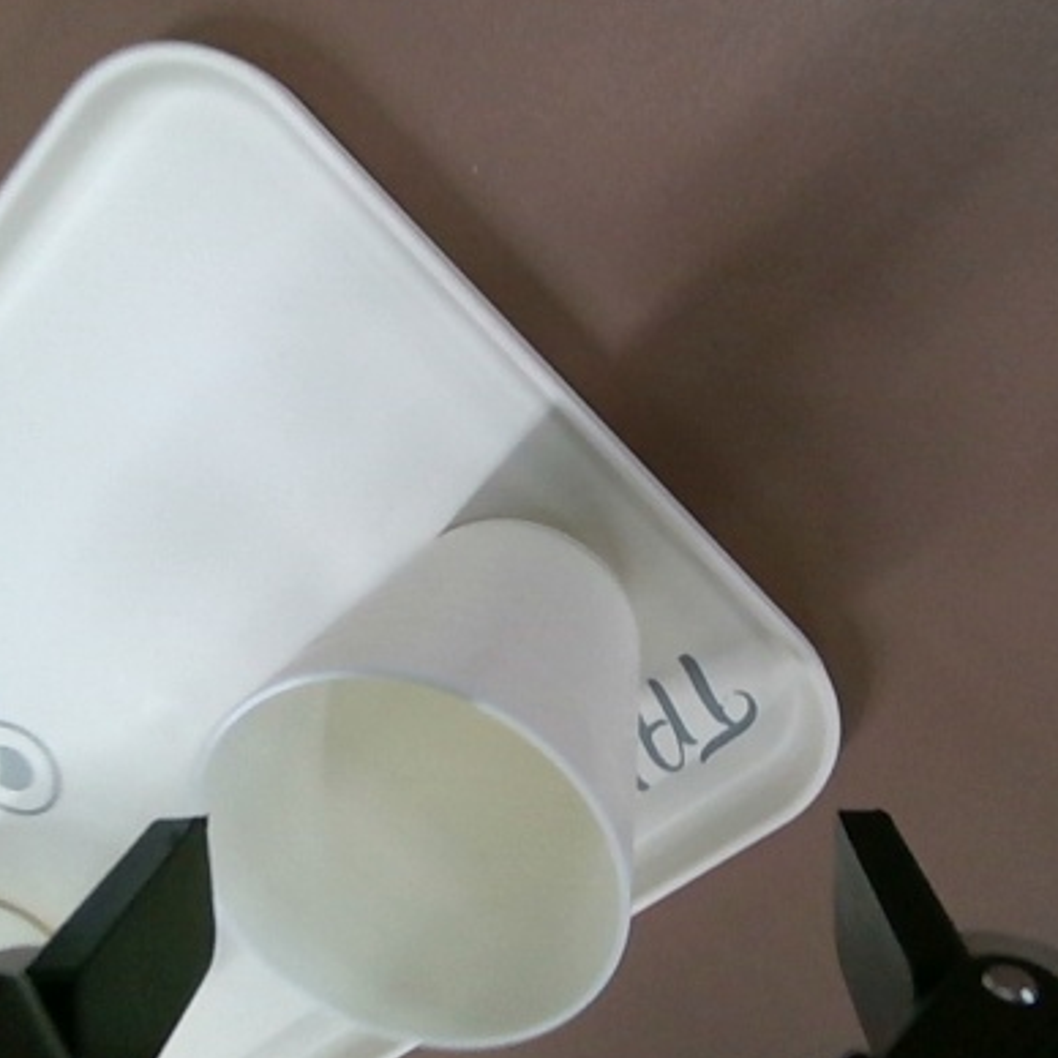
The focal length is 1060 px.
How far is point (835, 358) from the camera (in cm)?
21.8
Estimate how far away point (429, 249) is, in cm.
21.8
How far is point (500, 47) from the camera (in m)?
0.209
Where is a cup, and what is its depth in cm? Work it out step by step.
Pixel: (434, 838)
Edge pixels: (410, 1043), (427, 550)
Apparent size = sqrt((427 - 410)^2 + (1043 - 550)^2) = 493 px
True size: about 8.9 cm
Distance from the camera = focal length * true size / apparent size = 1060 * 8.9 / 493 = 19.1 cm
